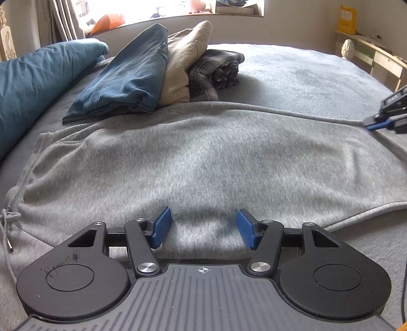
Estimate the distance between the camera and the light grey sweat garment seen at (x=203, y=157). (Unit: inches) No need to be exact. Maybe 8 inches.
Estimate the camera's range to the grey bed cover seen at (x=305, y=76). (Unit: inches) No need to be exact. Roughly 17 inches.
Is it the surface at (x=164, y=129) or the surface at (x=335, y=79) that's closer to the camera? The surface at (x=164, y=129) is the nearer one.
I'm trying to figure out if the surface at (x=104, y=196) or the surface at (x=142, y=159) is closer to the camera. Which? That's the surface at (x=104, y=196).
